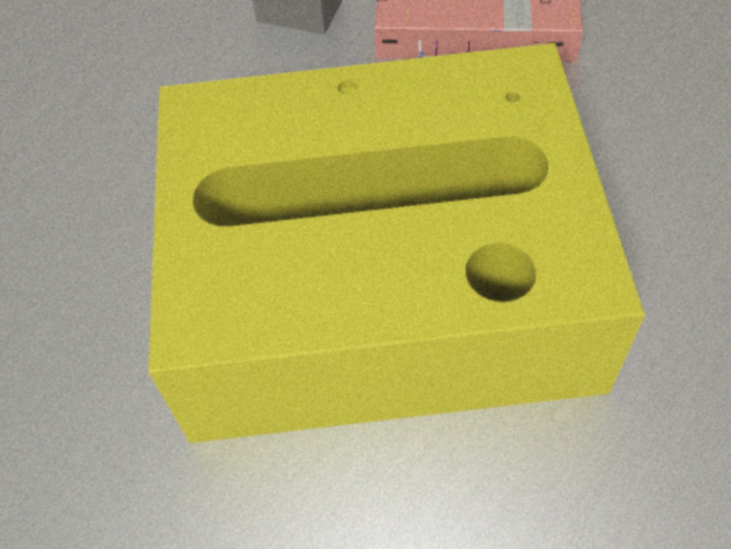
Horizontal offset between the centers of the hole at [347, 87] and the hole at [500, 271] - 9 centimetres
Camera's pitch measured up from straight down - 33 deg
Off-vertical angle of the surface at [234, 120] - 90 deg
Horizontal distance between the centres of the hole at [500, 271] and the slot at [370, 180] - 5 centimetres
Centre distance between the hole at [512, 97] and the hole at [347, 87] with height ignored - 6 centimetres
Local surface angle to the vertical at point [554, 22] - 89 deg
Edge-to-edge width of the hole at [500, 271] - 2 centimetres
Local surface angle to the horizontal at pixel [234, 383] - 90 deg
